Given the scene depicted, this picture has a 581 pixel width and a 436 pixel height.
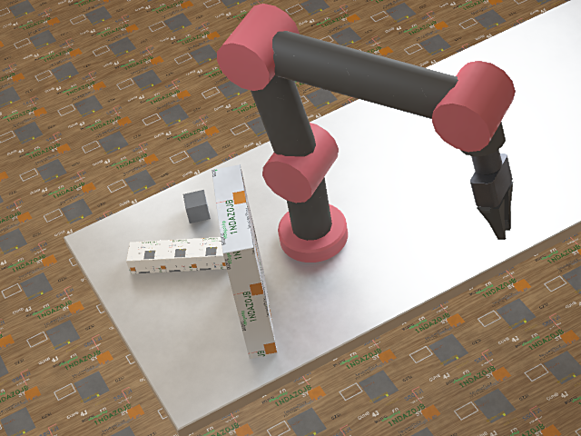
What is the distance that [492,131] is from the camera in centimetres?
204.2

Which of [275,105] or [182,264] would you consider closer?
[275,105]

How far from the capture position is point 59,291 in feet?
11.887

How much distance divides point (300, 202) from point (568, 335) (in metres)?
1.209

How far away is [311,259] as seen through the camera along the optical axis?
2440 mm

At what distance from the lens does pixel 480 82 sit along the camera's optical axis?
205.2 cm

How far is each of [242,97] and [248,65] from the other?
1.926 m

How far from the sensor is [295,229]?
2.441m

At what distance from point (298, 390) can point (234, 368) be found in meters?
1.004

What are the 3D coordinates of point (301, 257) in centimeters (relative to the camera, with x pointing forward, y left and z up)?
(244.2, -2.1, -7.2)

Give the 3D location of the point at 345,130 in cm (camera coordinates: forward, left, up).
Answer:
(268.3, -11.0, 17.6)

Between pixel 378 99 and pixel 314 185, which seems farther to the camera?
pixel 314 185

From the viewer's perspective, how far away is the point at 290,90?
2.218 meters

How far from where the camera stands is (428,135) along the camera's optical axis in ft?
8.665

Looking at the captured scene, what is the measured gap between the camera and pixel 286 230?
246.8 cm

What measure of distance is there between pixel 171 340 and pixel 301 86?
1.823m

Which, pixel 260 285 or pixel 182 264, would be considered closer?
pixel 260 285
